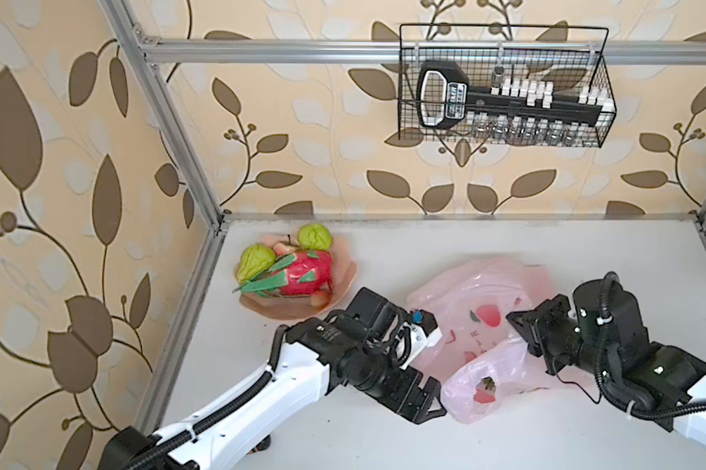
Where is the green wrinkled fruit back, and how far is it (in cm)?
(315, 236), 106.8 cm
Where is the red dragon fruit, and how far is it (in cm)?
(305, 271), 101.3 cm
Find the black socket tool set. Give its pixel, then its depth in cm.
(561, 114), 86.0 cm
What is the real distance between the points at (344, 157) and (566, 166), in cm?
49.3
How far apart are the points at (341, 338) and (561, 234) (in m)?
0.766
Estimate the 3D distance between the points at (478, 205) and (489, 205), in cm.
2.9
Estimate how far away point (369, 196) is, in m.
1.213
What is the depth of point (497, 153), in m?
1.132
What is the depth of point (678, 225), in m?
1.217
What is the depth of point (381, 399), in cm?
72.6
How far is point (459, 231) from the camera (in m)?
1.239
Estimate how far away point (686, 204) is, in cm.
123.3
